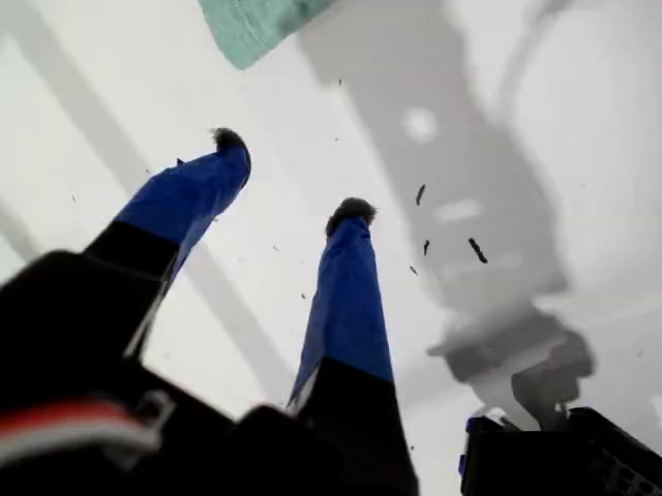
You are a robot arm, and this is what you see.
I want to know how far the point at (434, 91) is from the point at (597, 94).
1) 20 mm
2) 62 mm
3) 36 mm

2

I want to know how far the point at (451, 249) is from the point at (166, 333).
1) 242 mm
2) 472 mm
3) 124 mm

1

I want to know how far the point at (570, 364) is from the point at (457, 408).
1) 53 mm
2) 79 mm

2

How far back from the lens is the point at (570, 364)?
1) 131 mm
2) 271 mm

2

